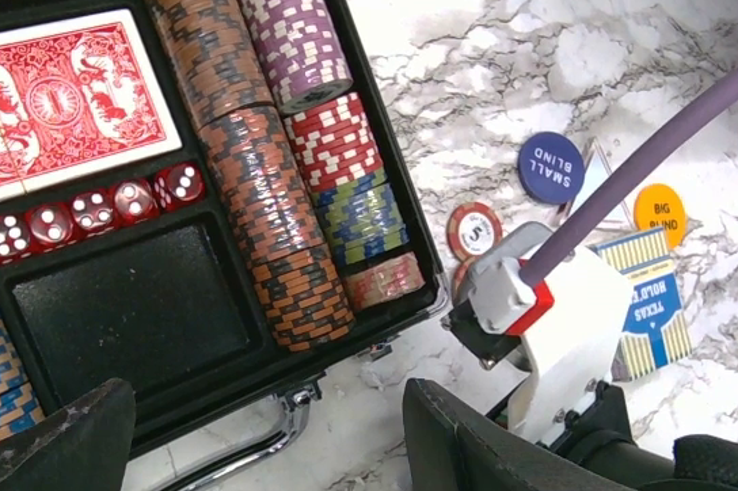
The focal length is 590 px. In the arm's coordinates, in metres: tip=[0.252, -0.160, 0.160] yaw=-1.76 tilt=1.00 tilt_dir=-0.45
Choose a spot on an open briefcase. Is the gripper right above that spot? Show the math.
Open briefcase: pixel (128, 304)
Going straight down, the gripper lands at: (176, 380)
Gap right in the picture ≈ -0.020 m
Gap up in the picture ≈ 0.035 m
Picture right, in the arm's axes = (cos(yaw), sin(yaw)) = (cos(-1.76), sin(-1.76)) = (-0.188, -0.982)
Picture up, in the arm's axes = (-sin(yaw), cos(yaw)) = (0.982, -0.188)
Move = gap right × picture right + gap up × picture up = -0.020 × (-0.188, -0.982) + 0.035 × (0.982, -0.188) = (0.038, 0.013) m
Target = tip + move = (0.252, -0.160) + (0.038, 0.013) = (0.290, -0.147) m
Length of the move = √(0.038² + 0.013²) = 0.040 m
Lined up (within 0.02 m)? 0.040 ≥ 0.02, so no
